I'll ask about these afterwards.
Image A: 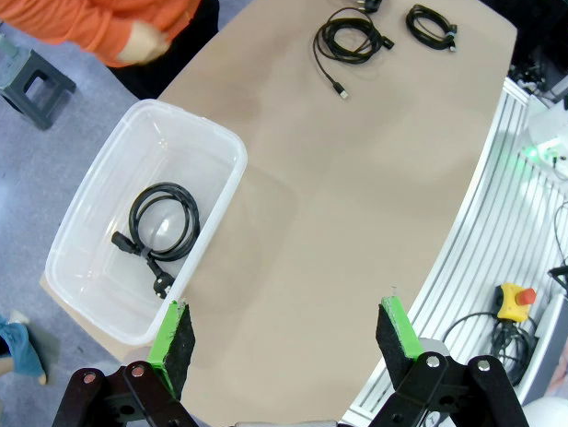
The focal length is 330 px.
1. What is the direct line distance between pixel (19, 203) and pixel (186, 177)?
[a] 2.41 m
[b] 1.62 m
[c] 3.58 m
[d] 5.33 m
b
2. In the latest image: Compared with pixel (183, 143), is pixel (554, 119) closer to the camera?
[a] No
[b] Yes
a
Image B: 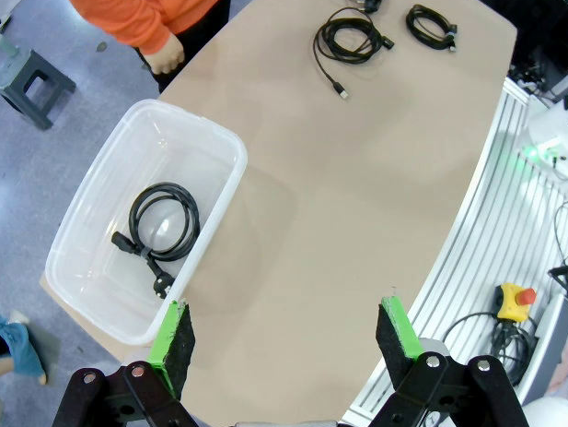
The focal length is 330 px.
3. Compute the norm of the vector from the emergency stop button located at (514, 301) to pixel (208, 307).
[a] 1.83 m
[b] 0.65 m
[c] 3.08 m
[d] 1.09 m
b
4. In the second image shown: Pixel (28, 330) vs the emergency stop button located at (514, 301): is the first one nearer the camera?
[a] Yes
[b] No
b
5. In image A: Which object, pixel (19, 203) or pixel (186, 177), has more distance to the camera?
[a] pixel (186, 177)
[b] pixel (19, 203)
b
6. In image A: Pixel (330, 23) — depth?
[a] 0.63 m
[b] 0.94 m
a
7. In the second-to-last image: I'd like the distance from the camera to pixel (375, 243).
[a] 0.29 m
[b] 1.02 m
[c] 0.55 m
c
